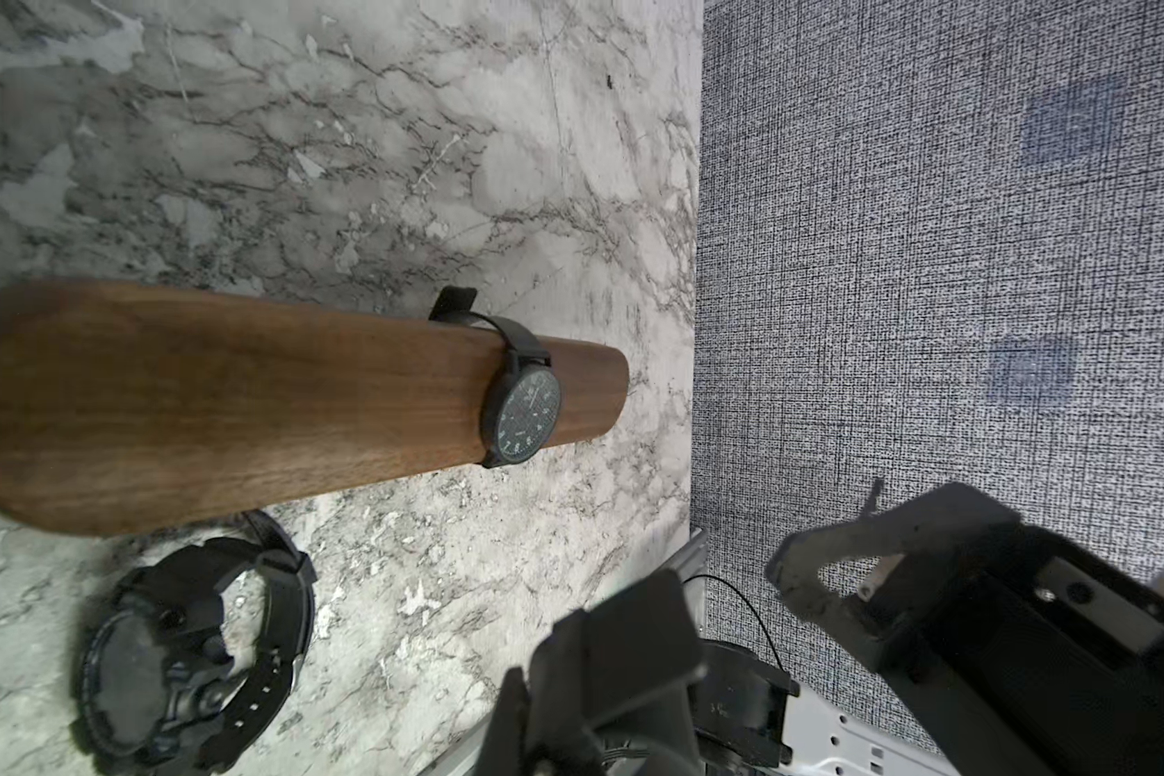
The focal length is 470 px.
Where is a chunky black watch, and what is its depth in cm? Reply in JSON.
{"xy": [173, 716], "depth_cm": 12.8}
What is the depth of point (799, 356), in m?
0.617
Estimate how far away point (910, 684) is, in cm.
14.7
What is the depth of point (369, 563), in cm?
23.2
